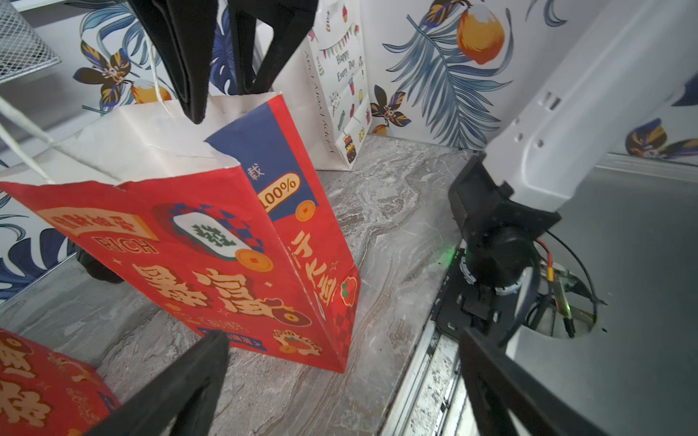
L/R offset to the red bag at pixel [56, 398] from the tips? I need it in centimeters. Roughly 27.6 centimeters left.
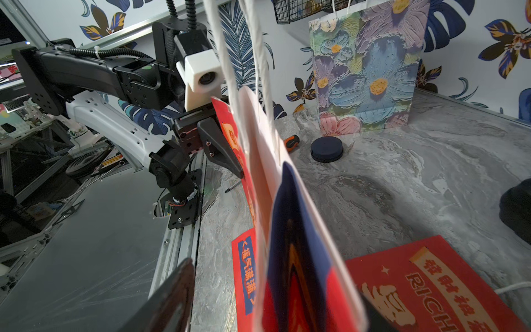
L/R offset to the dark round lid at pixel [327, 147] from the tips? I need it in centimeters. Roughly 17.9 centimeters right.
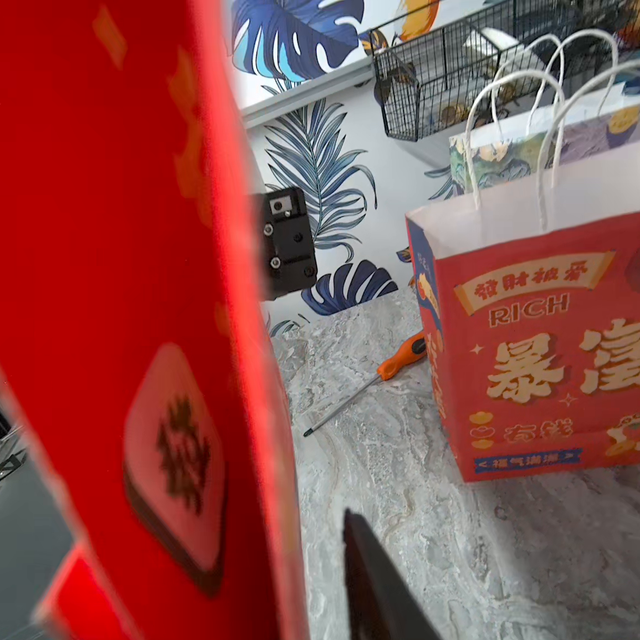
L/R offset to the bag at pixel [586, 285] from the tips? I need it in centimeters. Roughly 22.9 centimeters right.
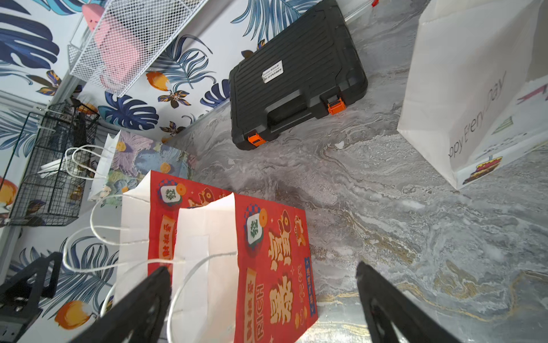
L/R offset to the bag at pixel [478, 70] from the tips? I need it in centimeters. Roughly 21.8 centimeters right.
